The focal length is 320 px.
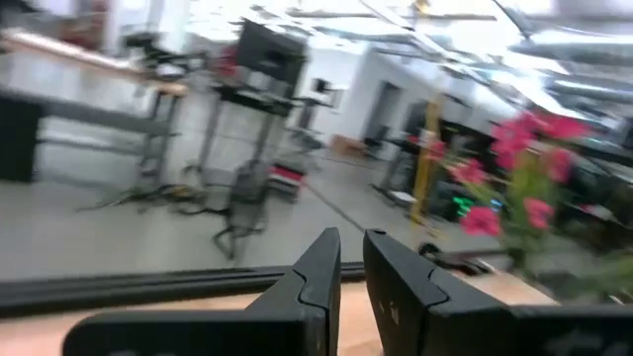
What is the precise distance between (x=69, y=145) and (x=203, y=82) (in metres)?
1.127

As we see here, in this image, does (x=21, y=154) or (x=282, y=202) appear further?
(x=282, y=202)

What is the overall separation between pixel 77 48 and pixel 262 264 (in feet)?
6.060

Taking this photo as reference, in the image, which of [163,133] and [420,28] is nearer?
[163,133]

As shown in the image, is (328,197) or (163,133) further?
(328,197)

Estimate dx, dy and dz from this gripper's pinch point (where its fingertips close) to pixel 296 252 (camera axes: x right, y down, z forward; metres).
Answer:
(-0.171, 0.481, 2.144)

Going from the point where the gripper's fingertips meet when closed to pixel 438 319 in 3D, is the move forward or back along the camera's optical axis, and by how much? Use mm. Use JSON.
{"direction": "back", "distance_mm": 55}

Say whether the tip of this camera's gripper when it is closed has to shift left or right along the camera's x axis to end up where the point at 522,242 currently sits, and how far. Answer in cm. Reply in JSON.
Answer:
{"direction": "right", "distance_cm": 23.4}

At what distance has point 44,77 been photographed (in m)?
2.302

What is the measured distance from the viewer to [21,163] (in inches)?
72.44

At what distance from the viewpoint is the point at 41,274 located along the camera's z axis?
4.345 ft

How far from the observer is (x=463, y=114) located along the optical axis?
4498mm

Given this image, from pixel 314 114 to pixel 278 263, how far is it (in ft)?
9.821

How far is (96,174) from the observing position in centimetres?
227.3

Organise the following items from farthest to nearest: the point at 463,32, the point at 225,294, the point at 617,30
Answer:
1. the point at 463,32
2. the point at 617,30
3. the point at 225,294

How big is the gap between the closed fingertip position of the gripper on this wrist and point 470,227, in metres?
0.289

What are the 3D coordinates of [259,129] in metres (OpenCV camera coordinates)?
(-0.538, -0.475, 2.902)

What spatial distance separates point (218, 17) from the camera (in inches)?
129.36

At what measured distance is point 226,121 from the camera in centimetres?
284.0

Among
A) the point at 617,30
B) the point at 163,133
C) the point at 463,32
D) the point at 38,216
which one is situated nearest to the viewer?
the point at 38,216

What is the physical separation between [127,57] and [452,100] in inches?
153.39

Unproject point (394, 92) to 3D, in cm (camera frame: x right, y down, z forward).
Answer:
(107.9, -128.1, 460.0)

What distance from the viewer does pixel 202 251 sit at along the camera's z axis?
1840 mm

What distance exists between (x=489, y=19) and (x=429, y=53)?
2.541ft

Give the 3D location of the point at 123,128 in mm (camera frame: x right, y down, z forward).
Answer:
(-1286, -351, 2086)

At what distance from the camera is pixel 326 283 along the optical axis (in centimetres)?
6.8

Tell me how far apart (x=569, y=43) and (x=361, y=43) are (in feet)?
7.908
